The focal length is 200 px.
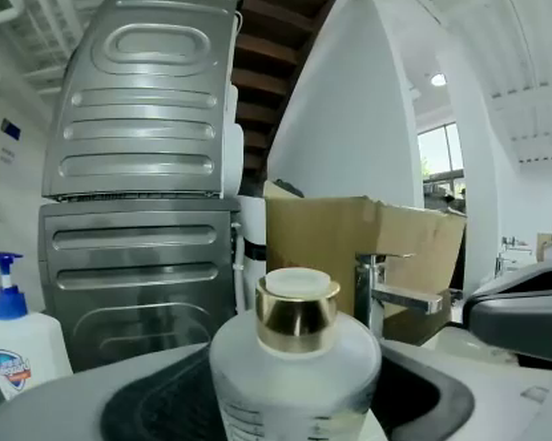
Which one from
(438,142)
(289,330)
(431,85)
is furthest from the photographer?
(438,142)

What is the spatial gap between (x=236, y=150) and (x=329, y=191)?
2.984 ft

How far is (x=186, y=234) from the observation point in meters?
0.48

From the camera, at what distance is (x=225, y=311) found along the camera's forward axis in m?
0.50

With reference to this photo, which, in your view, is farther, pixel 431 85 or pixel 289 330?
pixel 431 85

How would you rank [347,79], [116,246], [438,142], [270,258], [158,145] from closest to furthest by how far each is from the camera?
[116,246] < [158,145] < [270,258] < [347,79] < [438,142]

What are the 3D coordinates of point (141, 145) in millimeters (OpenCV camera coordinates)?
(-327, -190, 441)

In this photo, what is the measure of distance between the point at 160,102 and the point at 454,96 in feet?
6.47

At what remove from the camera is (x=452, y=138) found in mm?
5046

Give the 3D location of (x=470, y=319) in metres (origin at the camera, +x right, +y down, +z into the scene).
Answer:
(0.108, 0.052, 0.074)

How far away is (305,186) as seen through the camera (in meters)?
1.65

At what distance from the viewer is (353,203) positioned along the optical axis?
40.5 cm

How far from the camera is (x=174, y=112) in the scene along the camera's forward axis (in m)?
0.48

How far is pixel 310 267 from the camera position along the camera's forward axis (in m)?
0.51

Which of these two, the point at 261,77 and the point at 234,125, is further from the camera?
the point at 261,77

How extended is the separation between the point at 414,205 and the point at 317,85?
4.141 ft

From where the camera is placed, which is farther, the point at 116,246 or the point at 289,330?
the point at 116,246

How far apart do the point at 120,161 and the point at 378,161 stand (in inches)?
42.37

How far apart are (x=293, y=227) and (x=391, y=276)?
0.30 m

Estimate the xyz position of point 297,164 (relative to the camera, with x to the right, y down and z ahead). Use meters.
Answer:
(0.184, -0.503, 1.764)

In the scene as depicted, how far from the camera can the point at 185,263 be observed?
47.2 centimetres

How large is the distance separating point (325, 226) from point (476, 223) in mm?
1439

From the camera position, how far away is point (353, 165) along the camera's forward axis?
3.774ft
